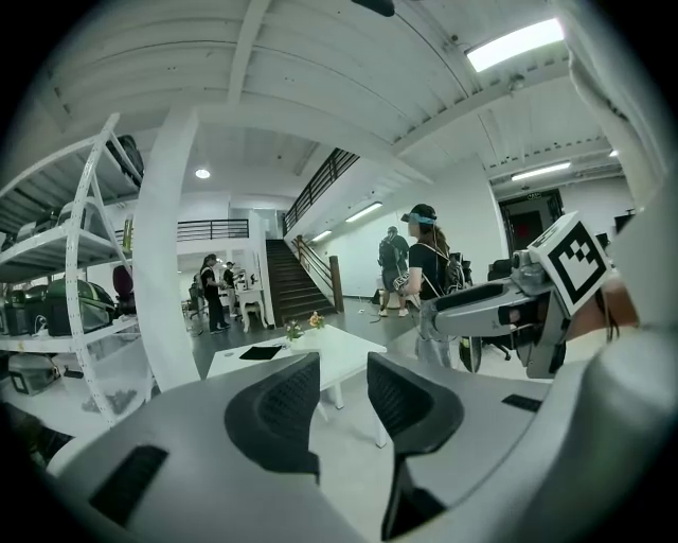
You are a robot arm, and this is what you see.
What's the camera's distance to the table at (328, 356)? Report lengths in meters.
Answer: about 0.71 m
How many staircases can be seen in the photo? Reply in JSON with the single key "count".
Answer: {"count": 1}
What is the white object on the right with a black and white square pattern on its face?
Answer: It is a white cube-shaped block with a fiducial marker printed on it.
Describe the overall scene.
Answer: This is a wide fisheye view of a bright, white-walled workspace with a staircase going up to a railed upper level. Several people are standing around the room, and a white table with small flowers sits in front of the dark gripper jaws. Metal shelving loaded with equipment stands on the left.
